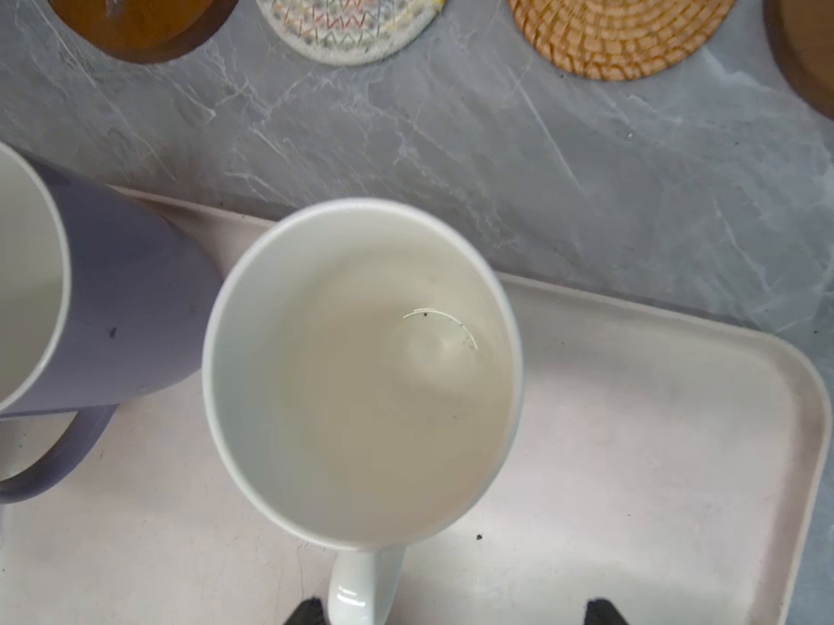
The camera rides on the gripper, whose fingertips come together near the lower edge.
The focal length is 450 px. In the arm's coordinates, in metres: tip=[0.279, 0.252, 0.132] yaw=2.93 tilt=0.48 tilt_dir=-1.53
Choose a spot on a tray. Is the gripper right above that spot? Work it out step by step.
Tray: at (132, 583)
Spot straight below the gripper: (490, 480)
Offset right in the picture ~ -0.183 m
Offset up in the picture ~ -0.054 m
Picture right, in the arm's axes = (cos(yaw), sin(yaw)) = (cos(2.93), sin(2.93)) = (-0.978, 0.210)
Picture up, in the arm's axes = (-sin(yaw), cos(yaw)) = (-0.210, -0.978)
Move = offset right * picture right + offset up * picture up = -0.183 * (-0.978, 0.210) + (-0.054) * (-0.210, -0.978) = (0.190, 0.014) m
Goal = tip + move = (0.279, 0.252) + (0.190, 0.014) = (0.469, 0.266) m
Distance to move = sqrt(0.190**2 + 0.014**2) = 0.191 m
Lined up (within 0.02 m)? 0.191 >= 0.02, so no
